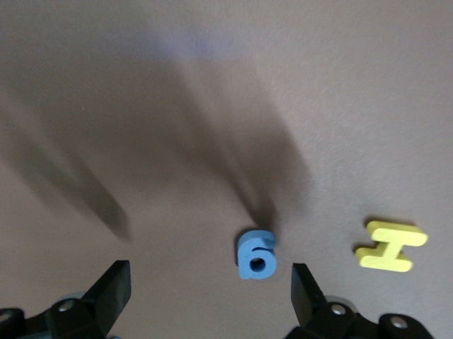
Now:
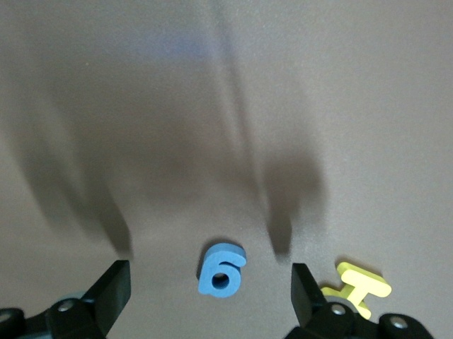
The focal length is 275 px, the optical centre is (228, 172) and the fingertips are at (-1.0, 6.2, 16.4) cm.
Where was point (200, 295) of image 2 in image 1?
[243, 280]
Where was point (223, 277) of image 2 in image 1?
[259, 261]
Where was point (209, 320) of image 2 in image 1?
[259, 299]
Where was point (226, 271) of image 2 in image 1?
[260, 255]
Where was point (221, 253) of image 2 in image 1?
[251, 240]
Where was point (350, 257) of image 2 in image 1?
[378, 215]
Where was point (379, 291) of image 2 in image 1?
[415, 241]
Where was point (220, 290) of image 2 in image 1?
[260, 272]
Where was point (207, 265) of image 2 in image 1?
[241, 254]
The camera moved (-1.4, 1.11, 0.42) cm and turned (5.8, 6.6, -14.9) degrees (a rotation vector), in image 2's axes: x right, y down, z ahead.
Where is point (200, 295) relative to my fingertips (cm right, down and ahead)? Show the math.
Same point in image 1: (243, 280)
Lens distortion: small
Without the rotation = (243, 280) rotated by (-5.8, -6.6, 14.9) degrees = (178, 310)
Parallax in x = 178 - 200 = -22 px
Pixels from centre = 178 - 228 = -50 px
Depth = (focal length * move right - pixels from centre * move ahead) / parallax = (275 * (-1.4) - (-50) * 0.42) / (-22) = (-385 - (-21)) / (-22) = -364 / (-22) = 16.5 cm
Right of the camera = (x - centre x) * depth / focal length = (200 - 228) * 16.5 / 275 = -1.7 cm
Down from the camera = (y - centre y) * depth / focal length = (295 - 172) * 16.5 / 275 = 7.4 cm
Offset = (right, down, depth) - fingertips = (-1.7, 7.4, 16.5) - (-1.0, 6.2, 16.4) = (-0.7, 1.2, 0.1) cm
Between the fingers? maybe
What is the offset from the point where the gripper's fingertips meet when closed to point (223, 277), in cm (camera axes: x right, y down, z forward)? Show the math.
Same point in image 1: (259, 261)
Lens distortion: small
Without the rotation = (259, 261) rotated by (-5.8, -6.6, 14.9) degrees = (200, 294)
Parallax in x = 200 - 223 = -23 px
Pixels from centre = 200 - 228 = -28 px
Depth = (focal length * move right - pixels from centre * move ahead) / parallax = (275 * (-1.4) - (-28) * 0.42) / (-23) = (-385 - (-11.76)) / (-23) = -373.24 / (-23) = 16.2 cm
Right of the camera = (x - centre x) * depth / focal length = (223 - 228) * 16.2 / 275 = -0.3 cm
Down from the camera = (y - centre y) * depth / focal length = (277 - 172) * 16.2 / 275 = 6.2 cm
Offset = (right, down, depth) - fingertips = (-0.3, 6.2, 16.2) - (-1.0, 6.2, 16.4) = (0.7, 0.0, -0.2) cm
Between the fingers? yes
